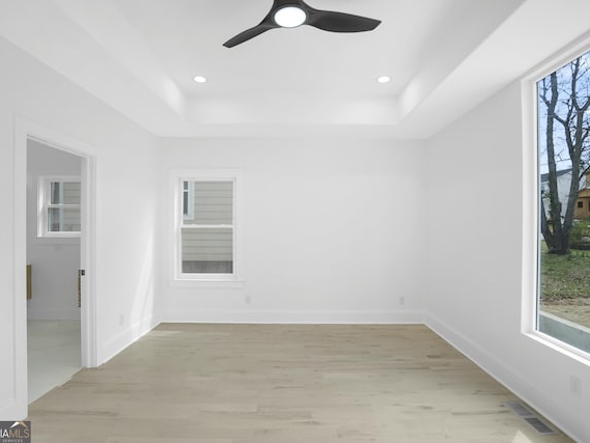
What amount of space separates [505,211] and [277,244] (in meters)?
2.70

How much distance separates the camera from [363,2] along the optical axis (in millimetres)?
2320

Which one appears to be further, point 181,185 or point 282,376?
point 181,185

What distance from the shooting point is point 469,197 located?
350 centimetres

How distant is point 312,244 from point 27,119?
3.25 meters

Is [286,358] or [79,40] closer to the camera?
[79,40]

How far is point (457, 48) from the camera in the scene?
253cm

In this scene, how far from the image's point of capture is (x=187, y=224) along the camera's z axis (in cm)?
482

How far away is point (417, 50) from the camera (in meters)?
2.95

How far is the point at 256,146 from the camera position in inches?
183

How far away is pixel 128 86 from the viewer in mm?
2919

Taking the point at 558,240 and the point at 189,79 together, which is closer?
the point at 558,240

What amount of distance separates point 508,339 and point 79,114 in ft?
13.3

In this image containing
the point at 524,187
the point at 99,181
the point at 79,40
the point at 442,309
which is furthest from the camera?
the point at 442,309

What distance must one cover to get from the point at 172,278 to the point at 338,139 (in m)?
2.93

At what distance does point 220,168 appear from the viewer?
4.66 metres

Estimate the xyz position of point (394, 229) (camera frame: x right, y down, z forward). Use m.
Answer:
(1.35, 0.11, 4.64)

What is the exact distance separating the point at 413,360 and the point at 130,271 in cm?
313

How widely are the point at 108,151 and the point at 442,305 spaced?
4058 mm

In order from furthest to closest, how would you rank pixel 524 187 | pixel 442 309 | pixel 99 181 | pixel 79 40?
1. pixel 442 309
2. pixel 99 181
3. pixel 524 187
4. pixel 79 40

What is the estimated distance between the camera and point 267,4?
91.9 inches

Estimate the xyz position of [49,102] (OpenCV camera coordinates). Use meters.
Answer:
(-1.82, -0.88, 2.55)

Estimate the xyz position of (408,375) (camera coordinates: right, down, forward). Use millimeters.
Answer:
(1004, 1364, 3050)
